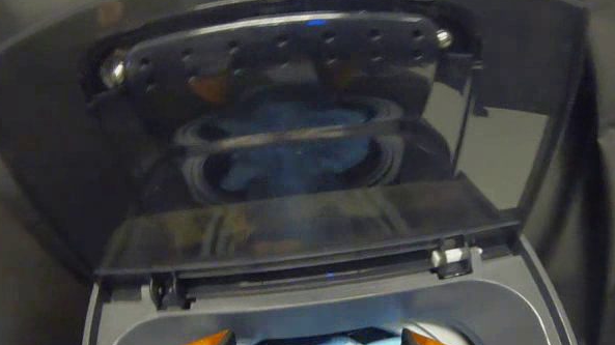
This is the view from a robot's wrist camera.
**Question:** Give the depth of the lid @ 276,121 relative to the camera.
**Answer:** Approx. 0.182 meters

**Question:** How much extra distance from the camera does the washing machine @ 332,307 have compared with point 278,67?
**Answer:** Approx. 0.049 meters

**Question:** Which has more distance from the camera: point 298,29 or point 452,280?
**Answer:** Point 452,280

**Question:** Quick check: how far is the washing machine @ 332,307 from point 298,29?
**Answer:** Approx. 0.197 meters

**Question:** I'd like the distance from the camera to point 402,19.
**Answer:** Approx. 0.143 meters

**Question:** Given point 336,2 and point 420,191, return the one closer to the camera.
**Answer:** Point 336,2

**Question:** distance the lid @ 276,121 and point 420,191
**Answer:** Approx. 0.110 meters

